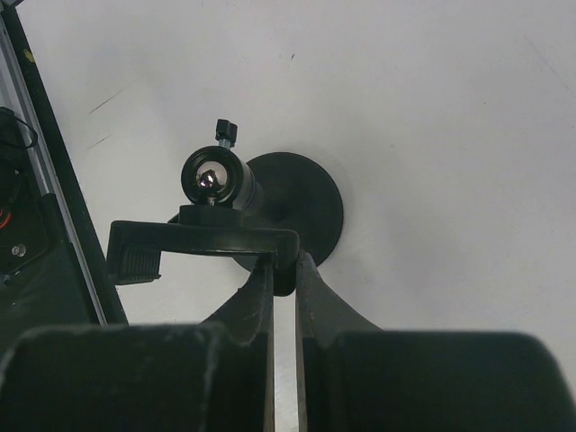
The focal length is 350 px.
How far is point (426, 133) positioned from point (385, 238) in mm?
97

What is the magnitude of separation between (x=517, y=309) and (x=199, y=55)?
377mm

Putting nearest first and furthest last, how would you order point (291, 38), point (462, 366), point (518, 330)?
point (462, 366) → point (518, 330) → point (291, 38)

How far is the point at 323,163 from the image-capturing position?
1.047 ft

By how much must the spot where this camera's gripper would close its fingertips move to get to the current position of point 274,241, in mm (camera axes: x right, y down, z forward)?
(-4, -10, -15)

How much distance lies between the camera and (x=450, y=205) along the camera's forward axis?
28.7cm

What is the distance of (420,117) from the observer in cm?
30.4

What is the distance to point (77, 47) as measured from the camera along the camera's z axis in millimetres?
416

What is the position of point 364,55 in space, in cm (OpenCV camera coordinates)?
(7.0, -15.4, 32.5)

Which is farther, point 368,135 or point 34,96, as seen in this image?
point 34,96

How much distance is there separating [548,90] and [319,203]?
207 millimetres

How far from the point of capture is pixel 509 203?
10.89 inches

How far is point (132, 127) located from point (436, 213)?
319 millimetres

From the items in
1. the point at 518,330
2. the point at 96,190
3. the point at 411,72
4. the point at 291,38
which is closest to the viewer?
the point at 518,330

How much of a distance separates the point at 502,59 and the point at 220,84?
25.9 centimetres

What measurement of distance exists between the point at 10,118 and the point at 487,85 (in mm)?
498

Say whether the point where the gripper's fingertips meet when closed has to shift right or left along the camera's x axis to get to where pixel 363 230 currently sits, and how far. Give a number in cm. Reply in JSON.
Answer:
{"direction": "right", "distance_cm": 6.5}

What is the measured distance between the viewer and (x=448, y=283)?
27.9 centimetres

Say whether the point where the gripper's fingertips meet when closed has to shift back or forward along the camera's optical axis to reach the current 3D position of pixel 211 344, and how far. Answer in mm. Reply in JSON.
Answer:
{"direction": "back", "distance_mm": 112}

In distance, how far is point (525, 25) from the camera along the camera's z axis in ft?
0.965

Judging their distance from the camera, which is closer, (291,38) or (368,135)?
(368,135)

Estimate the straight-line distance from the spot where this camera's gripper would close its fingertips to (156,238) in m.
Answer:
0.053

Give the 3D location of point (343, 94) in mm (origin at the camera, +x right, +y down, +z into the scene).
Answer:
(50, -117, 324)

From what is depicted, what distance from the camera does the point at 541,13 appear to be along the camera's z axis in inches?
11.50

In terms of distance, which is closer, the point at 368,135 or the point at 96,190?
the point at 368,135

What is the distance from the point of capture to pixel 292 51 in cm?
34.4

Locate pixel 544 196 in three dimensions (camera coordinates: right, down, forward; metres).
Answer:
(0.200, -0.019, 0.271)
